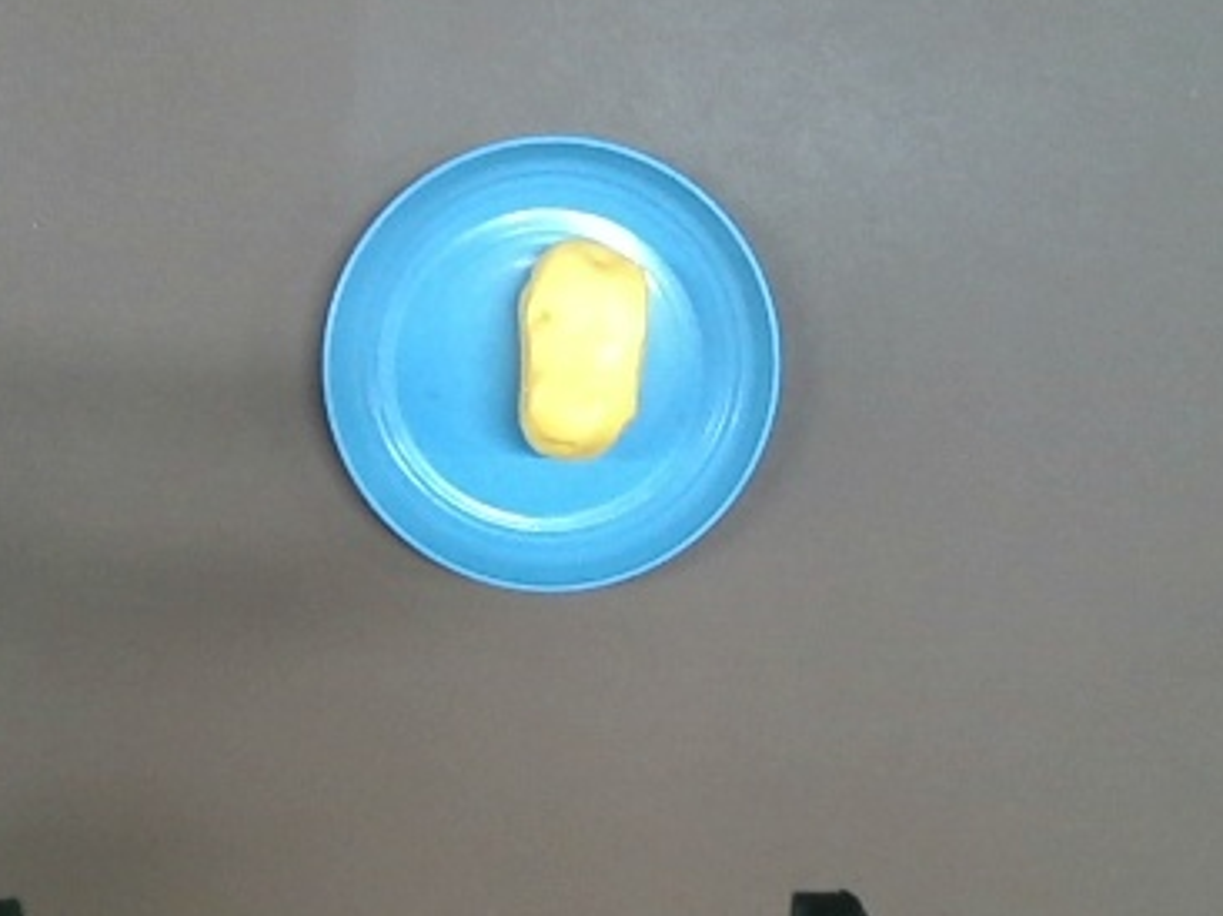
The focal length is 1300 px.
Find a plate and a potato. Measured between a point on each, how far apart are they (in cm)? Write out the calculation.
Plate: at (422, 379), depth ≈ 57.8 cm
Potato: at (576, 349), depth ≈ 53.7 cm
Difference across the image ≈ 6.7 cm
Depth difference = 57.8 − 53.7 = 4.1 cm
Total distance = √(difference across the image² + depth difference²) = √(6.7² + 4.1²) = 7.9 cm
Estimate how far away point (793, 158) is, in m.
0.567
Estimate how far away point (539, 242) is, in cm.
57.1
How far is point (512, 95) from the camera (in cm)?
56.3
